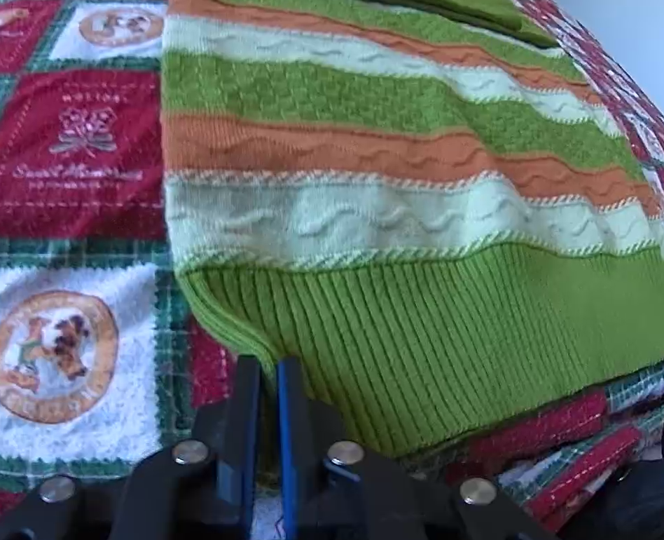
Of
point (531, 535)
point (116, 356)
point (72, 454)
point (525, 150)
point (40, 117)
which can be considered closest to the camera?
point (531, 535)

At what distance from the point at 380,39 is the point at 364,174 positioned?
5.64 inches

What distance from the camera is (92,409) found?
112mm

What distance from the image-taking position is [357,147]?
0.19 m

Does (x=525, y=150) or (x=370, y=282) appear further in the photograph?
(x=525, y=150)

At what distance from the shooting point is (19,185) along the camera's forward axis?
13.0 centimetres

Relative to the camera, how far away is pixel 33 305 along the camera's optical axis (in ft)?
0.40

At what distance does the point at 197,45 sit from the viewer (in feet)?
0.63

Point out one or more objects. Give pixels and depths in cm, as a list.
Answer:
- striped green sweater (384, 174): 18.7 cm

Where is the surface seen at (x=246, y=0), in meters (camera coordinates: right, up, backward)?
(-0.051, 0.179, -0.239)

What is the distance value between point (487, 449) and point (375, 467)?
9.4 centimetres

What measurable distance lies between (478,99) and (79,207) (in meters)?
0.25

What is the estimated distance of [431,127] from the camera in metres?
0.22

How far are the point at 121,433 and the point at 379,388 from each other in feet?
0.28

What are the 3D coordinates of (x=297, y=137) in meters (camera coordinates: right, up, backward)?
(-0.014, 0.057, -0.179)

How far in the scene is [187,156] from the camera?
0.498ft

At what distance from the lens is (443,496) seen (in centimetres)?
7.0

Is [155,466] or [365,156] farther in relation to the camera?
[365,156]
